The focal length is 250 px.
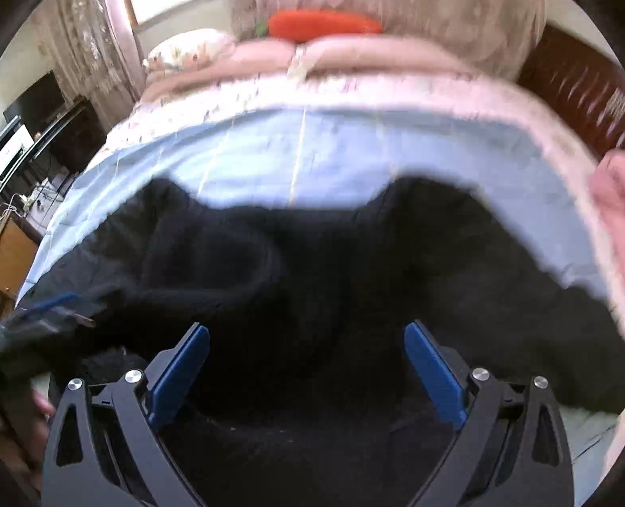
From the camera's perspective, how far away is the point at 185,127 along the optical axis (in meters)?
0.509

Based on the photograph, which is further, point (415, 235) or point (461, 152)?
point (461, 152)

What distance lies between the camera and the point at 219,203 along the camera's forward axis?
34.9 centimetres

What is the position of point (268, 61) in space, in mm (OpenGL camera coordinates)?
(-151, 678, -665)

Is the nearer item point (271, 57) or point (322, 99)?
point (322, 99)

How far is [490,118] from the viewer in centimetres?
47.0

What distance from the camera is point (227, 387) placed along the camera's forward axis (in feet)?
0.591

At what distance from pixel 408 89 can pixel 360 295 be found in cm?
66.0

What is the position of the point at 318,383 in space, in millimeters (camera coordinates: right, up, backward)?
(6, -109, -187)

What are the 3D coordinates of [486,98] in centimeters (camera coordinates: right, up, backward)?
(59.0, 52.4, -54.7)

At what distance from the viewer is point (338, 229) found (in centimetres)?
23.9

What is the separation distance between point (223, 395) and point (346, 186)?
1.022 feet

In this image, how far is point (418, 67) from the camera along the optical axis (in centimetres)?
61.9

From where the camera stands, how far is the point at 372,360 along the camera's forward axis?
19.2cm

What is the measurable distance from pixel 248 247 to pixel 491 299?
0.242m

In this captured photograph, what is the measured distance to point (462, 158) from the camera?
38.0 centimetres

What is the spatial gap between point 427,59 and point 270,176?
2.604ft

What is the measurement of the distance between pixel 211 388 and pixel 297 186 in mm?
291

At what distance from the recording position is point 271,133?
1.459ft

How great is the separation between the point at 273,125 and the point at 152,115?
54.2cm

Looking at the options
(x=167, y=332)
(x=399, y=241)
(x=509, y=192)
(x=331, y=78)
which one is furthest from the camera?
(x=331, y=78)

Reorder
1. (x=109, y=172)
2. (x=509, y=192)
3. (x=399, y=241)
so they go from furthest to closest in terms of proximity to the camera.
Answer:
(x=109, y=172) → (x=509, y=192) → (x=399, y=241)
